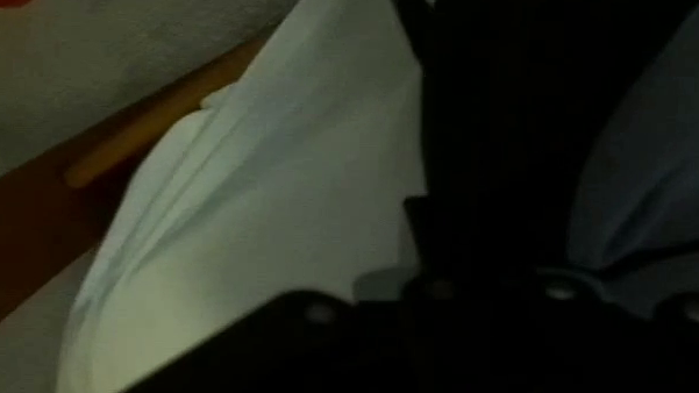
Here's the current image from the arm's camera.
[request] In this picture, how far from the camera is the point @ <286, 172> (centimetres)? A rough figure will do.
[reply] Around 40 cm
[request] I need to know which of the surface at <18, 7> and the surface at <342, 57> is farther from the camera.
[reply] The surface at <18, 7>
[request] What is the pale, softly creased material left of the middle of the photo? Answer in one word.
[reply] Fabric
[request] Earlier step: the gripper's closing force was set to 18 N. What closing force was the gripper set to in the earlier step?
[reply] The gripper's closing force was set to 18 N.
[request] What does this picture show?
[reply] A dim, blurry close-up of pale draped fabric beside a brown bar, with the dark silhouette of a gripper in front.
